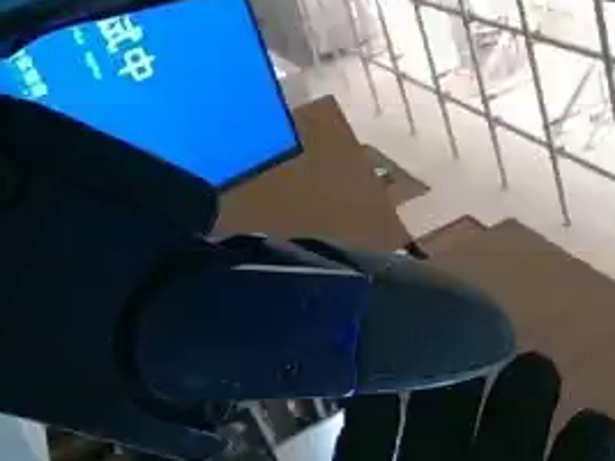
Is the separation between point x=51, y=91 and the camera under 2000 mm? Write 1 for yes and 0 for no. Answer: 1
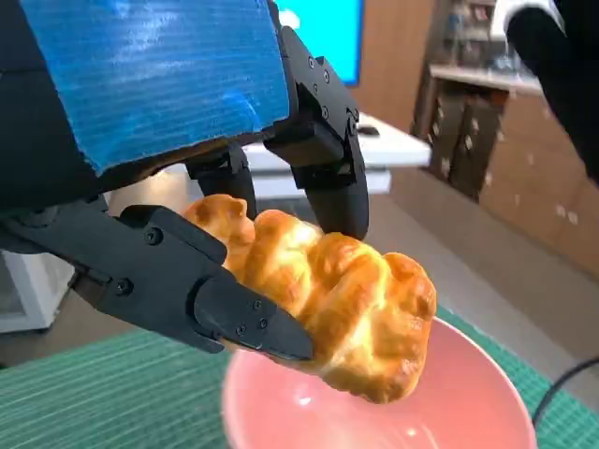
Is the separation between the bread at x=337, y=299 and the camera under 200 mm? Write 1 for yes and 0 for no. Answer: 1
